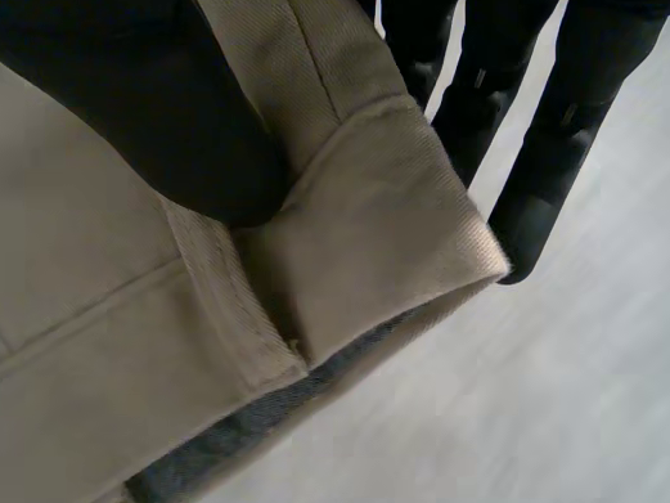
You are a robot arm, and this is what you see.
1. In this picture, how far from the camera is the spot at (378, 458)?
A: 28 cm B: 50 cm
B
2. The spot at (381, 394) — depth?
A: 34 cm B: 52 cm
B
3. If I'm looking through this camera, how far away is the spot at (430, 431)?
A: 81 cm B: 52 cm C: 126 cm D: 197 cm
B
